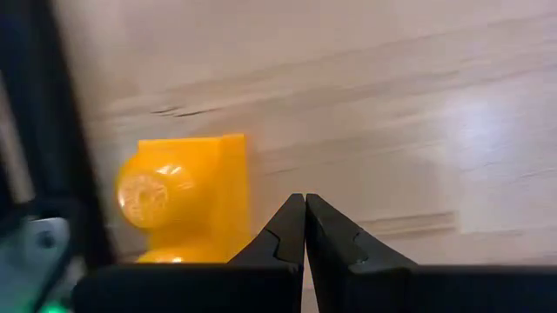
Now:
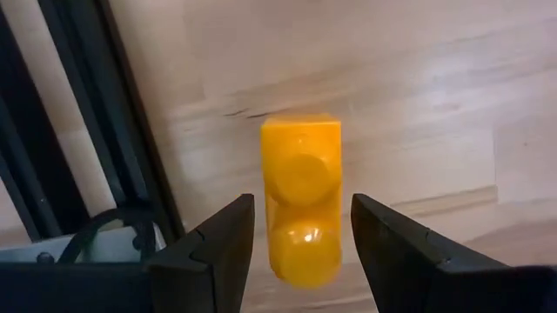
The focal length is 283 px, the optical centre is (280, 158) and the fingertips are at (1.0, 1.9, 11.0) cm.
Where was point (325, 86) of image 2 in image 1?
[255, 87]
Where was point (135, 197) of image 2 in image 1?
[47, 188]
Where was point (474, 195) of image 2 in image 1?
[426, 221]
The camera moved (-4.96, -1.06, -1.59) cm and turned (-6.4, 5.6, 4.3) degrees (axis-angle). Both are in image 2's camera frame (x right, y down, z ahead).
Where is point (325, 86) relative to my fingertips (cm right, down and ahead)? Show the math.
Same point in image 1: (255, 87)
Lens distortion: small
With the camera's turn undone = (255, 87) rotated by (6.4, -5.6, -4.3) degrees = (219, 54)
Parallax in x = 219 - 325 = -106 px
Pixels from centre = 219 - 280 = -61 px
Depth = (focal length * move right - pixels from centre * move ahead) / parallax = (283 * (-4.96) - (-61) * (-1.59)) / (-106) = (-1403.68 - 96.99) / (-106) = -1500.67 / (-106) = 14.2 cm
Right of the camera = (x - centre x) * depth / focal length = (325 - 280) * 14.2 / 283 = 2.3 cm
Down from the camera = (y - centre y) * depth / focal length = (86 - 158) * 14.2 / 283 = -3.6 cm
Offset = (right, down, depth) - fingertips = (2.3, -3.6, 14.2) - (1.0, 1.9, 11.0) = (1.3, -5.5, 3.2) cm
Between the fingers? no
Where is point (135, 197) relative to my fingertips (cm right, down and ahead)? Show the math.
Same point in image 1: (47, 188)
Lens distortion: small
With the camera's turn undone = (47, 188) rotated by (6.4, -5.6, -4.3) degrees = (1, 177)
Parallax in x = 1 - 135 = -134 px
Pixels from centre = 1 - 280 = -279 px
Depth = (focal length * move right - pixels from centre * move ahead) / parallax = (283 * (-4.96) - (-279) * (-1.59)) / (-134) = (-1403.68 - 443.61) / (-134) = -1847.29 / (-134) = 13.8 cm
Right of the camera = (x - centre x) * depth / focal length = (135 - 280) * 13.8 / 283 = -7.1 cm
Down from the camera = (y - centre y) * depth / focal length = (197 - 158) * 13.8 / 283 = 1.9 cm
Offset = (right, down, depth) - fingertips = (-7.1, 1.9, 13.8) - (1.0, 1.9, 11.0) = (-8.1, 0.0, 2.8) cm
Between the fingers? no
